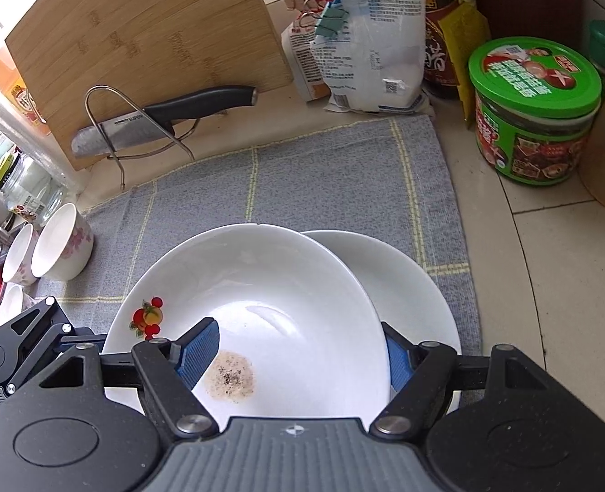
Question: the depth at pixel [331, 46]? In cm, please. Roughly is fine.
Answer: 27 centimeters

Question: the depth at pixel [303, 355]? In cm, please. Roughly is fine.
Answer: 15 centimeters

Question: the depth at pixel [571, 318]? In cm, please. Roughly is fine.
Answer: 16 centimeters

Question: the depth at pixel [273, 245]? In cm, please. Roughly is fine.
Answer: 16 centimeters

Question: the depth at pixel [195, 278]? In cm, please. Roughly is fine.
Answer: 18 centimeters

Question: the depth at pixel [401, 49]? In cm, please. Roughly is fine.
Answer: 24 centimeters

